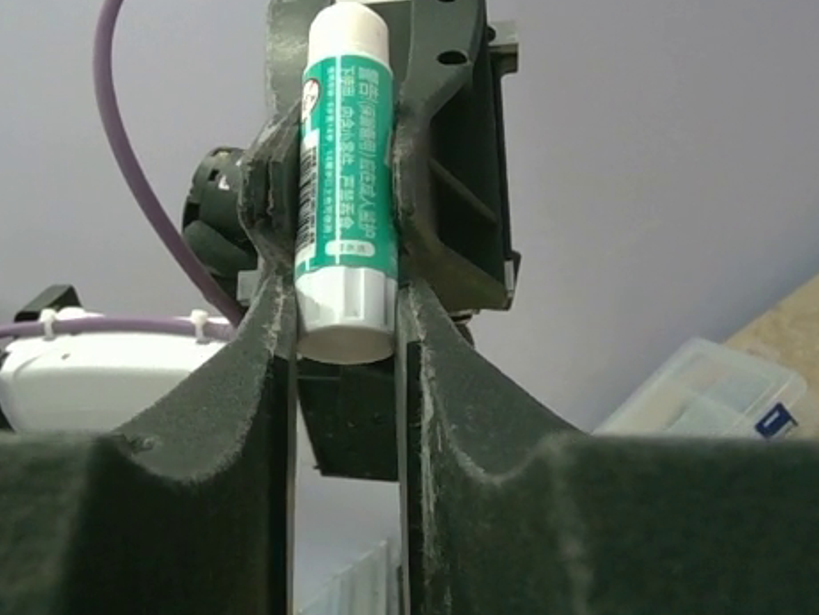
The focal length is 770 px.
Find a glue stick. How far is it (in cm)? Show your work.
Pixel: (347, 231)
Endpoints: (299, 183), (389, 183)
Apparent size = 389 - 299 = 90 px
Actual size ≈ 1.7 cm
Depth = focal length × actual size / apparent size = 770 × 1.7 / 90 = 14.5 cm
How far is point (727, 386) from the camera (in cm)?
60.2
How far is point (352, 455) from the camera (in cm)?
33.7
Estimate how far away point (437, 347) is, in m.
0.12
